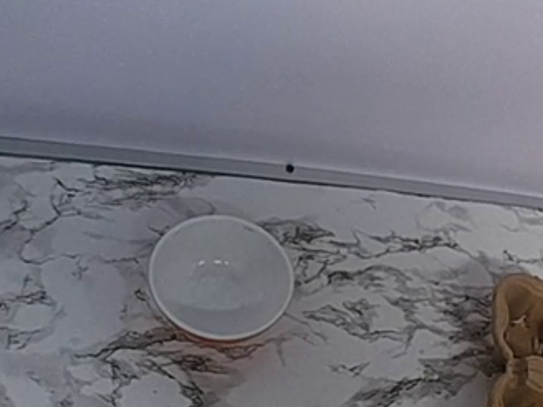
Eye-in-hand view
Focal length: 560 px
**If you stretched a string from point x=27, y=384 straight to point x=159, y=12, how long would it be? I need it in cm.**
33.9 cm

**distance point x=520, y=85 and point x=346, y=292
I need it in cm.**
28.9 cm

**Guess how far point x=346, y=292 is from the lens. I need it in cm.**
52.3 cm

